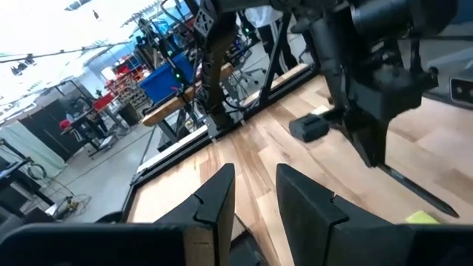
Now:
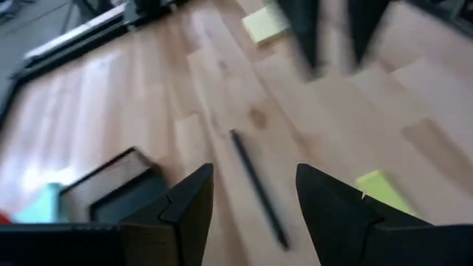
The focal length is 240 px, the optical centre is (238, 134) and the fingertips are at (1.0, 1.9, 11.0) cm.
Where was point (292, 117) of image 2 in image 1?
[345, 182]
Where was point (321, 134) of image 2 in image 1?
[370, 191]
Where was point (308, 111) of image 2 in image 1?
[357, 177]
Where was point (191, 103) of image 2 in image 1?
[266, 184]
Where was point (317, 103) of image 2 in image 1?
[362, 171]
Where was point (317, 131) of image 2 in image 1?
[367, 189]
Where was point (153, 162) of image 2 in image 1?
[246, 226]
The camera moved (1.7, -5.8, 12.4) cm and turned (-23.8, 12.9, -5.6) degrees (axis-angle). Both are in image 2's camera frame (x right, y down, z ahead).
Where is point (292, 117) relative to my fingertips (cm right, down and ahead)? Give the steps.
Match in image 1: (345, 182)
Lens distortion: small
Corrected for the turn = (345, 182) rotated by (23.8, -12.9, 5.6) degrees = (285, 88)
Disparity in y = 88 - 117 = -29 px
Pixels from centre = 88 - 134 = -46 px
Depth = (focal length * move down - pixels from centre * move ahead) / disparity = (240 * (-5.8) - (-46) * 12.4) / (-29) = (-1392 - (-570.4)) / (-29) = -821.6 / (-29) = 28.3 cm
Right of the camera = (x - centre x) * depth / focal length = (292 - 238) * 28.3 / 240 = 6.4 cm
Down from the camera = (y - centre y) * depth / focal length = (117 - 134) * 28.3 / 240 = -2.0 cm
From the fingertips = (right, down, depth) - fingertips = (6.4, -2.0, 28.3) - (1.0, 1.9, 11.0) = (5.4, -3.9, 17.3) cm
Between the fingers? no
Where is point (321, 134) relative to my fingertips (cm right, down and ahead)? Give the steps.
Match in image 1: (370, 191)
Lens distortion: small
Corrected for the turn = (370, 191) rotated by (23.8, -12.9, 5.6) degrees = (304, 98)
Disparity in y = 98 - 134 = -36 px
Pixels from centre = 98 - 134 = -36 px
Depth = (focal length * move down - pixels from centre * move ahead) / disparity = (240 * (-5.8) - (-36) * 12.4) / (-36) = (-1392 - (-446.4)) / (-36) = -945.6 / (-36) = 26.3 cm
Right of the camera = (x - centre x) * depth / focal length = (321 - 238) * 26.3 / 240 = 9.1 cm
Down from the camera = (y - centre y) * depth / focal length = (134 - 134) * 26.3 / 240 = 0.0 cm
From the fingertips = (right, down, depth) - fingertips = (9.1, 0.0, 26.3) - (1.0, 1.9, 11.0) = (8.1, -1.9, 15.3) cm
Between the fingers? no
